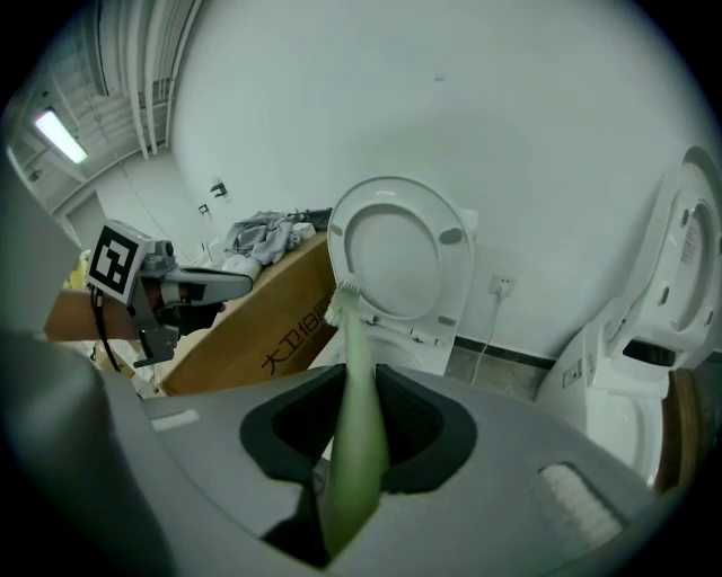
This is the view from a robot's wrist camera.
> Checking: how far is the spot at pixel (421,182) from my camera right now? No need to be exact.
25 centimeters
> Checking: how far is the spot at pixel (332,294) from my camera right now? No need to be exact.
67 centimeters
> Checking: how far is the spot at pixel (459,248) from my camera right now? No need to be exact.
27 centimeters
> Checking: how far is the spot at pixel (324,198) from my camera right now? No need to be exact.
66 centimeters
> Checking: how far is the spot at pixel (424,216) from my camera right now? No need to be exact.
28 centimeters
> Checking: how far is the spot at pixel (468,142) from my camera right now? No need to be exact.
30 centimeters
